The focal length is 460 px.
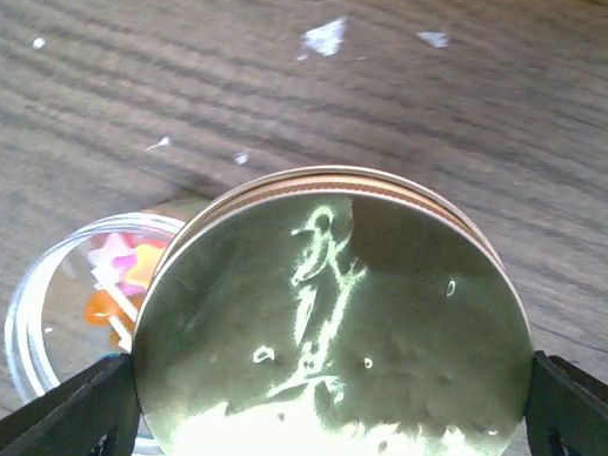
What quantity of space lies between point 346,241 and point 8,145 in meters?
0.190

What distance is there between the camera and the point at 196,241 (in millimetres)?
85

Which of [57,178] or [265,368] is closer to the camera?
[265,368]

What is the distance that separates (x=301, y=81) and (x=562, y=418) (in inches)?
5.82

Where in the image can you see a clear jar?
(41,324)

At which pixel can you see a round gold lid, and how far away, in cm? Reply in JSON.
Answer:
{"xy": [332, 336], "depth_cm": 8.9}

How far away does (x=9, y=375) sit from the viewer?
0.750ft

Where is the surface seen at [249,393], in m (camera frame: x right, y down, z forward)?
(-0.011, 0.033, 0.092)

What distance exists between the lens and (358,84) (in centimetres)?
18.1

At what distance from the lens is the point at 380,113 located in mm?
182

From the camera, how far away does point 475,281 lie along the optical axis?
8.5 cm

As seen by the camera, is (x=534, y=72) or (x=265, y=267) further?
(x=534, y=72)

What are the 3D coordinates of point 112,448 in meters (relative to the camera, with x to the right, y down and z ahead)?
(-0.036, 0.041, 0.088)

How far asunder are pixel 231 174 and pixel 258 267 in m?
0.115

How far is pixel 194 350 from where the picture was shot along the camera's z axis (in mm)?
91

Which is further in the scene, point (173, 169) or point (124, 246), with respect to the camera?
point (173, 169)

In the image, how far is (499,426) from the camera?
0.302ft

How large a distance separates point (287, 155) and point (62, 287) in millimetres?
122

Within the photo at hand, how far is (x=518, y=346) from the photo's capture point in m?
0.088
